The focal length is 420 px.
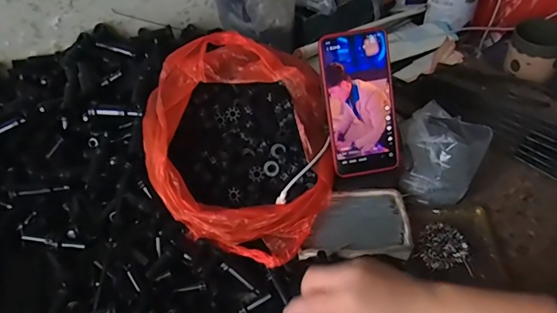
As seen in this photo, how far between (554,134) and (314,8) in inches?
15.97

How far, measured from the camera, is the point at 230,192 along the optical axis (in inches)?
19.74

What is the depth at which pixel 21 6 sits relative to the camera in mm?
576

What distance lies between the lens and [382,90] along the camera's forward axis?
47.3cm

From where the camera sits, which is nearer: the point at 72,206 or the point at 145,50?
the point at 72,206

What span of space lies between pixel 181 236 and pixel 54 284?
135 mm

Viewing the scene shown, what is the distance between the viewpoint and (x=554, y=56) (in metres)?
0.65

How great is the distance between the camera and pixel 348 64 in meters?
0.47

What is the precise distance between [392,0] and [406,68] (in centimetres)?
19.8

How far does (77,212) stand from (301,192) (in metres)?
0.27

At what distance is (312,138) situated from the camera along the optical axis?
49.4cm

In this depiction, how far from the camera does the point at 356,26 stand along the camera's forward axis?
768mm

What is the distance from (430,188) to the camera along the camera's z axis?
50.9 centimetres

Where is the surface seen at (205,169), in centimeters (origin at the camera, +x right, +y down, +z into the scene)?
(-9.0, 1.6, 50.9)

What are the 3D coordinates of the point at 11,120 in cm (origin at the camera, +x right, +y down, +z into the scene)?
(-35.2, -4.8, 54.8)

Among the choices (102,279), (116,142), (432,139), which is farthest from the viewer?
(116,142)

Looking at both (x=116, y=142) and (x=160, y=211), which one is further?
(x=116, y=142)

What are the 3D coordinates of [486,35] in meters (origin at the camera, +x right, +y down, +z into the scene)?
(0.402, -0.234, 0.802)

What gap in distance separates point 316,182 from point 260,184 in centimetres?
6.9

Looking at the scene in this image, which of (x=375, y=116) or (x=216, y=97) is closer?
(x=375, y=116)

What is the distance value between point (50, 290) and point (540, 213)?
562 millimetres

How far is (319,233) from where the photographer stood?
48.8 centimetres

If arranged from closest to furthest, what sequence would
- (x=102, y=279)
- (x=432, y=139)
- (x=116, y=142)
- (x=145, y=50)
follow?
(x=102, y=279) → (x=432, y=139) → (x=116, y=142) → (x=145, y=50)
